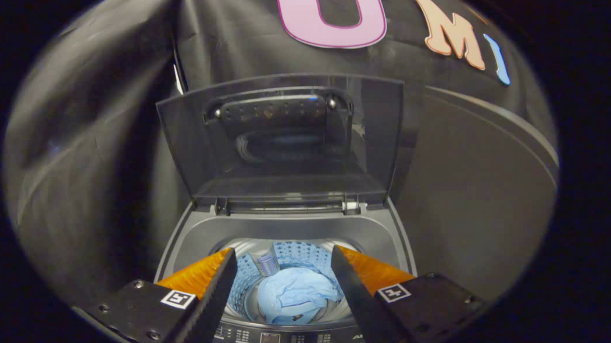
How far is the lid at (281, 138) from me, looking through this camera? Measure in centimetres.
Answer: 25 centimetres
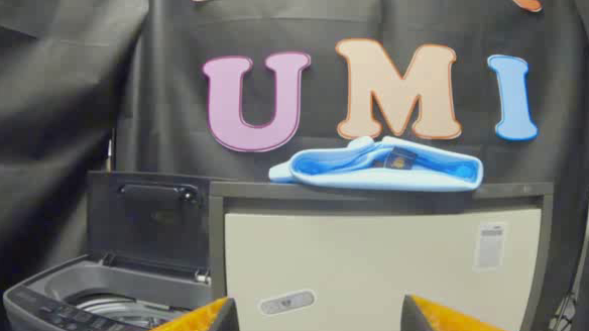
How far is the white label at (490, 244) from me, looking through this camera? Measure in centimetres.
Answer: 31 centimetres
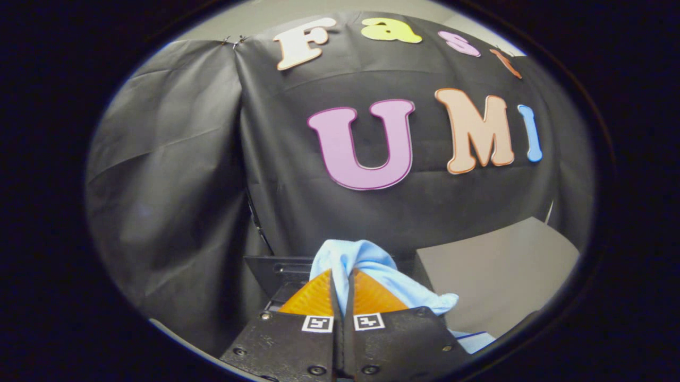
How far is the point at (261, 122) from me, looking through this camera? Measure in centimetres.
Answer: 47 centimetres
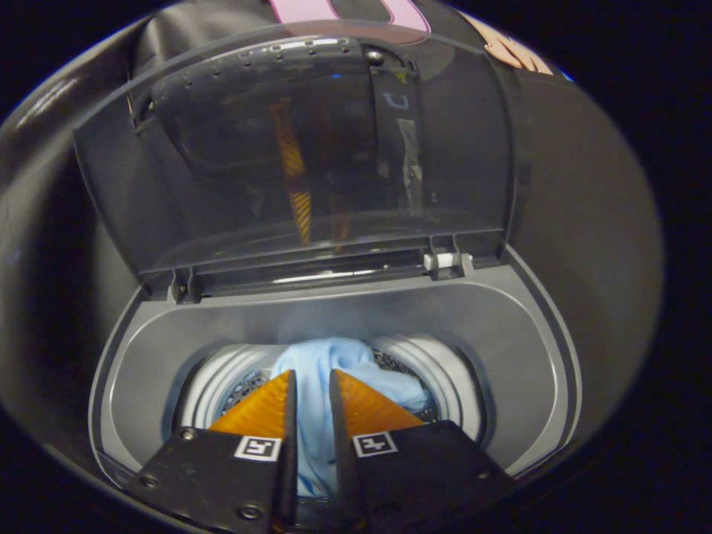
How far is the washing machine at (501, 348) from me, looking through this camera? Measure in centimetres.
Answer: 15 centimetres
